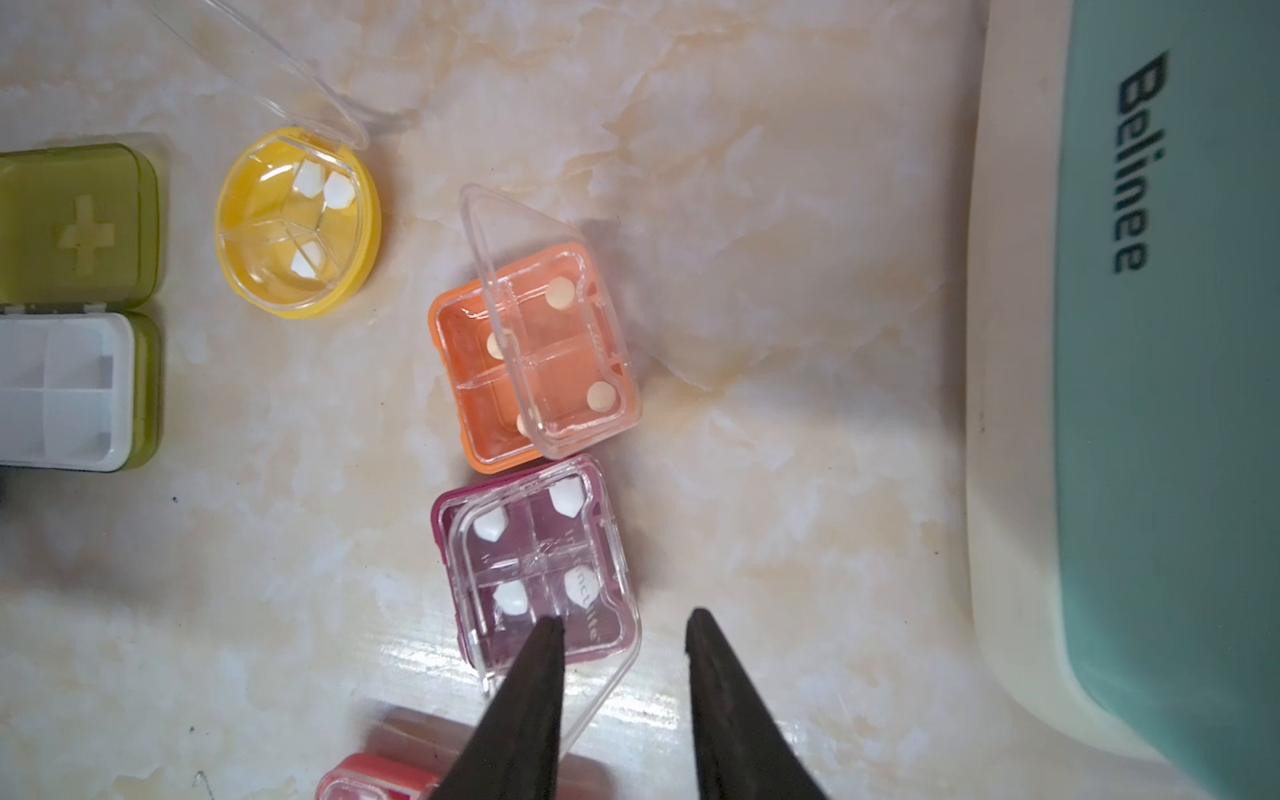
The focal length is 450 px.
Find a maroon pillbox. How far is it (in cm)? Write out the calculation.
Position in the image: (535, 561)
Endpoints: (458, 632), (632, 589)
Apparent size = √((632 − 458)² + (632 − 589)²) = 179 px
True size ≈ 6.8 cm
Depth = focal length × true size / apparent size = 450 × 6.8 / 179 = 17.1 cm
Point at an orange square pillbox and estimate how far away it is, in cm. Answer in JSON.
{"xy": [535, 361], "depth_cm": 17.7}
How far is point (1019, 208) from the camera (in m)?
0.134
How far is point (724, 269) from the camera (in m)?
0.177
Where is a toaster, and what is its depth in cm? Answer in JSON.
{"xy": [1141, 415], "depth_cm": 10.3}
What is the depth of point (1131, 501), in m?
0.104
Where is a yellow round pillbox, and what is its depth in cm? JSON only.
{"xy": [298, 221], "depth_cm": 19.6}
